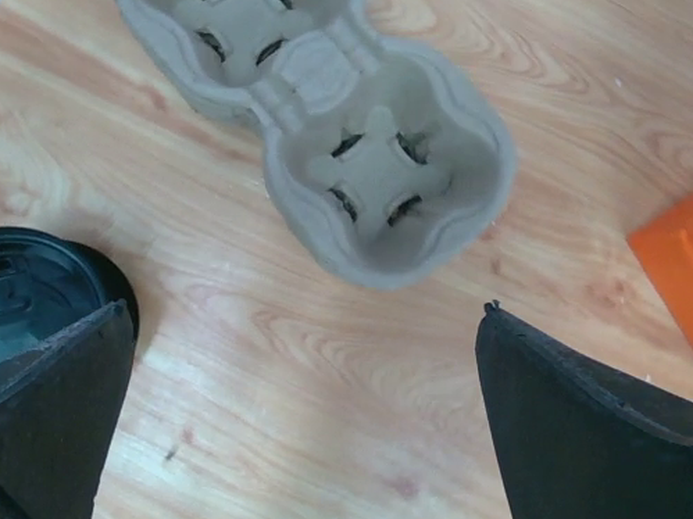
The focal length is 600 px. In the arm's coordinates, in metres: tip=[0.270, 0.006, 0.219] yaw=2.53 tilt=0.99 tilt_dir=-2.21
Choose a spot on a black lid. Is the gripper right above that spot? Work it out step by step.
Black lid: at (10, 283)
Going straight down, the gripper lands at: (289, 312)
Gap right in the picture ≈ -0.134 m
Gap up in the picture ≈ 0.012 m
Picture right, in the arm's axes = (cos(yaw), sin(yaw)) = (cos(2.53), sin(2.53)) = (-0.819, 0.574)
Picture up, in the arm's axes = (-sin(yaw), cos(yaw)) = (-0.574, -0.819)
Move = gap right × picture right + gap up × picture up = -0.134 × (-0.819, 0.574) + 0.012 × (-0.574, -0.819) = (0.103, -0.087) m
Goal = tip + move = (0.270, 0.006) + (0.103, -0.087) = (0.373, -0.081) m
Length of the move = √(0.103² + (-0.087)²) = 0.135 m
Lined up (within 0.02 m)? 0.135 ≥ 0.02, so no
